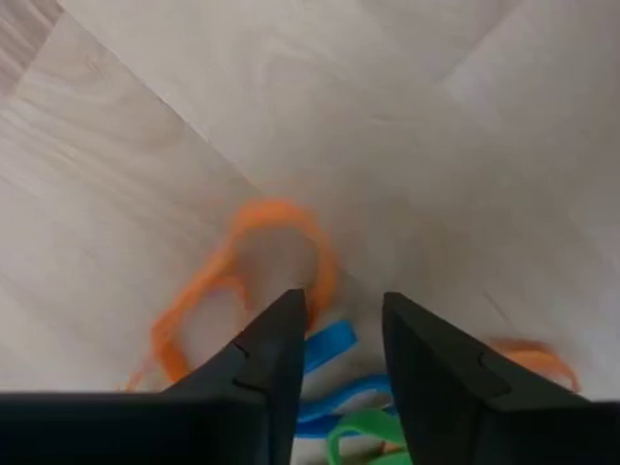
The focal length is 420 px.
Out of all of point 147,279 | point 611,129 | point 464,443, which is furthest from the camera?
point 147,279

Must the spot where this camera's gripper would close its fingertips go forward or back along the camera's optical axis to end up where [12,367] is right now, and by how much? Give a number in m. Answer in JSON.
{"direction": "forward", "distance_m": 0.019}

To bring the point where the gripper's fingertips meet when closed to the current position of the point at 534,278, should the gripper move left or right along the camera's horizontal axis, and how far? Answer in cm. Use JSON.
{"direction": "right", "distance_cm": 4.5}

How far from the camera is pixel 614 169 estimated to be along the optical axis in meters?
0.093

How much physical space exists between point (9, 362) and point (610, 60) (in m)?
0.179

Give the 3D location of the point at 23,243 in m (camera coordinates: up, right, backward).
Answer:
(-0.003, -0.080, -0.116)

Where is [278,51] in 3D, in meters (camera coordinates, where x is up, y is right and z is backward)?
(0.041, -0.007, -0.095)

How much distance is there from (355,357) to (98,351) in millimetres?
76

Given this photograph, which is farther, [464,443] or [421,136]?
[421,136]

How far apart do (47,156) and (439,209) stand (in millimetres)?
101

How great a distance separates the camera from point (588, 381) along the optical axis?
10.7 cm

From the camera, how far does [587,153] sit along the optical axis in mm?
93

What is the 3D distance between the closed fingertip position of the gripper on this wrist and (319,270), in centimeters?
1.2

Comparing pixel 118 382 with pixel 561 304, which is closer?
pixel 561 304

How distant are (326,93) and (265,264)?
0.045 metres

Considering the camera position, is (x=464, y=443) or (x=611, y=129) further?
(x=611, y=129)

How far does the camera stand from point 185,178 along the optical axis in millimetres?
106

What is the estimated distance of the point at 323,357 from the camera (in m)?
0.112

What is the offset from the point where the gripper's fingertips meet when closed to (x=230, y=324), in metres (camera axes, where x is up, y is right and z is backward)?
(-0.006, -0.032, -0.006)

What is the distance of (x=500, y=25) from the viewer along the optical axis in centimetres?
8.9

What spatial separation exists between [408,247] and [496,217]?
0.071 ft

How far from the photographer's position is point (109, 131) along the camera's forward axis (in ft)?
0.343

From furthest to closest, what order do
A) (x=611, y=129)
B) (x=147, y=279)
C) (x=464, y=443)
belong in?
(x=147, y=279), (x=611, y=129), (x=464, y=443)

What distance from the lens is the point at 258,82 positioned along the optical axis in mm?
97

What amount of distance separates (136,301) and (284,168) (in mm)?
57

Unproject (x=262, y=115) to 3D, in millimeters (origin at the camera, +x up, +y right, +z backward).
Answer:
(28, -11, -99)

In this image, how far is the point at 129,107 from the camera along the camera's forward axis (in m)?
0.102
